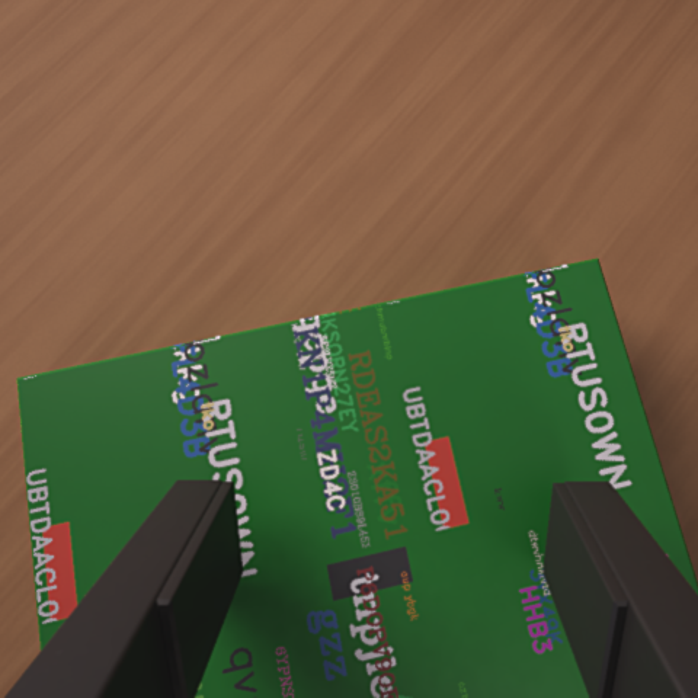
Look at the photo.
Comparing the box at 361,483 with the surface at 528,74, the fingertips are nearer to the box.
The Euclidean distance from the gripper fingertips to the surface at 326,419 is 2.7 cm.
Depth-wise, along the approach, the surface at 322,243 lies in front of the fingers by 6.4 cm.
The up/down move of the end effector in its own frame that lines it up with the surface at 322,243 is 4.7 cm up.
